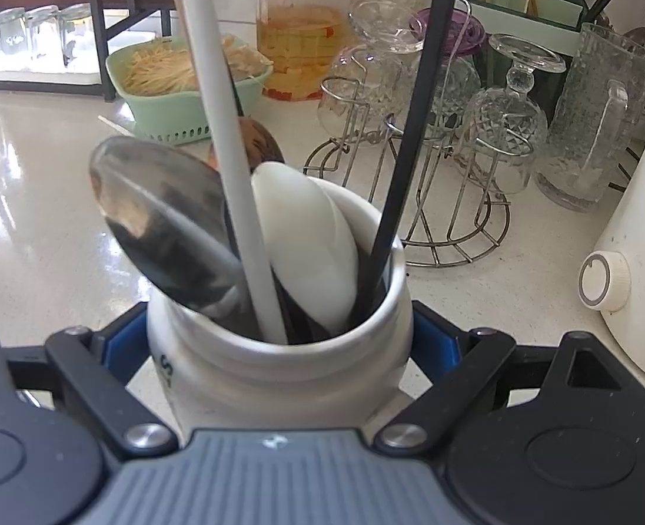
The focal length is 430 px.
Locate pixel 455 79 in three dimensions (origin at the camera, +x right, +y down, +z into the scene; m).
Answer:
(0.103, -0.134, 0.297)

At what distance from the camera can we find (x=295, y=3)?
14.84 inches

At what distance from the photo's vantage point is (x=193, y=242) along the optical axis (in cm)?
7.9

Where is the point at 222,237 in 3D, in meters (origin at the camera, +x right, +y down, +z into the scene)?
(-0.019, -0.005, 0.081)

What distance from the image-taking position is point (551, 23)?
0.319 m

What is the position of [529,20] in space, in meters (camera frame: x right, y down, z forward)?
(0.196, -0.210, 0.320)

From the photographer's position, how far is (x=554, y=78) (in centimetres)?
34.6

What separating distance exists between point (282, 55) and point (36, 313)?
339mm

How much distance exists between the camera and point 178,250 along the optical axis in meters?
0.079

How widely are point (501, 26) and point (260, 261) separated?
36.8 centimetres

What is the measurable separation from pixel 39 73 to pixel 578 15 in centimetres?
63.1

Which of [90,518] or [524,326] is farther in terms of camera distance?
[524,326]

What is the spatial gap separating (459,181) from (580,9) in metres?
0.247

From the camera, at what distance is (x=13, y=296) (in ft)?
0.767

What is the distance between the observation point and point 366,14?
365 millimetres

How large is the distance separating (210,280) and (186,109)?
0.279m

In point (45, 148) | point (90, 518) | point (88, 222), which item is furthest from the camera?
point (45, 148)

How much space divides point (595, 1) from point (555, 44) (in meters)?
0.100

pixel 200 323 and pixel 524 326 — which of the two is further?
pixel 524 326

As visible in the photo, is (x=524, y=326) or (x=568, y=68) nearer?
(x=524, y=326)

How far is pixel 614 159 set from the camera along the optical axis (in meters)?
0.298

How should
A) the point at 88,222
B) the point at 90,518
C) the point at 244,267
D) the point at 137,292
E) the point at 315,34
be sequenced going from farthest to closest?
the point at 315,34 > the point at 88,222 > the point at 137,292 > the point at 244,267 > the point at 90,518

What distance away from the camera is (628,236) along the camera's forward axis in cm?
24.3
